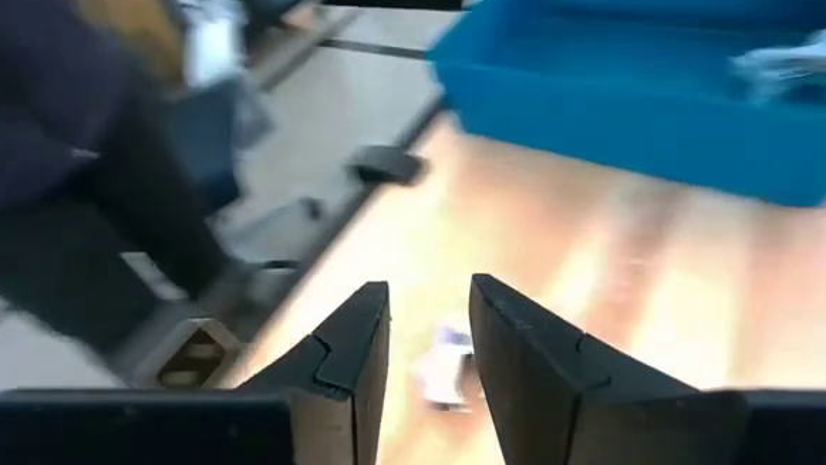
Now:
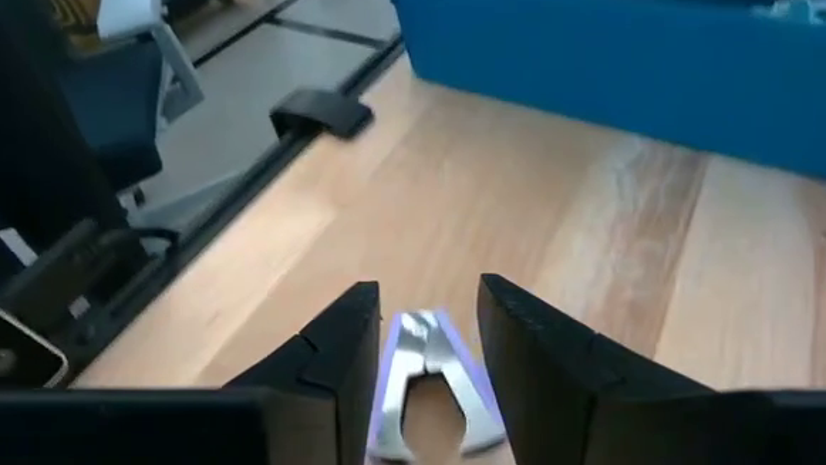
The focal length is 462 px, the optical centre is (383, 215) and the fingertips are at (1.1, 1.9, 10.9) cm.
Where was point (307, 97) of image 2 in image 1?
[378, 154]
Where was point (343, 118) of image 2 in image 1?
[406, 170]
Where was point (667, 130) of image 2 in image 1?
[659, 170]
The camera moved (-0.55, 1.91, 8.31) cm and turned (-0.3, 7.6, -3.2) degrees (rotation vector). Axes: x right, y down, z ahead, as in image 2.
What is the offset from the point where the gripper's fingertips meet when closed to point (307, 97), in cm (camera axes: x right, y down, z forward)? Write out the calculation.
Match in image 1: (378, 154)
Lens distortion: small
Without the rotation = (378, 154) rotated by (0.3, -7.6, 3.2) degrees = (320, 149)
Disparity in y = 149 - 97 = 52 px
Pixels from centre = 149 - 215 = -66 px
Depth = (focal length * move down - pixels from centre * move ahead) / disparity = (462 * 1.91 - (-66) * 8.31) / 52 = (882.42 - (-548.46)) / 52 = 1430.88 / 52 = 27.5 cm
Right of the camera = (x - centre x) * depth / focal length = (307 - 383) * 27.5 / 462 = -4.5 cm
Down from the camera = (y - centre y) * depth / focal length = (97 - 215) * 27.5 / 462 = -7.0 cm
From the fingertips = (right, down, depth) - fingertips = (-4.5, -7.0, 27.5) - (1.1, 1.9, 10.9) = (-5.6, -8.9, 16.6) cm
Between the fingers? no
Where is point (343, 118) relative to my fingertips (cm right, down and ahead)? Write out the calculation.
Match in image 1: (406, 170)
Lens distortion: small
Without the rotation = (406, 170) rotated by (0.3, -7.6, 3.2) degrees = (347, 167)
Disparity in y = 167 - 118 = 49 px
Pixels from centre = 167 - 215 = -48 px
Depth = (focal length * move down - pixels from centre * move ahead) / disparity = (462 * 1.91 - (-48) * 8.31) / 49 = (882.42 - (-398.88)) / 49 = 1281.3 / 49 = 26.1 cm
Right of the camera = (x - centre x) * depth / focal length = (343 - 383) * 26.1 / 462 = -2.3 cm
Down from the camera = (y - centre y) * depth / focal length = (118 - 215) * 26.1 / 462 = -5.5 cm
From the fingertips = (right, down, depth) - fingertips = (-2.3, -5.5, 26.1) - (1.1, 1.9, 10.9) = (-3.4, -7.4, 15.2) cm
Between the fingers? no
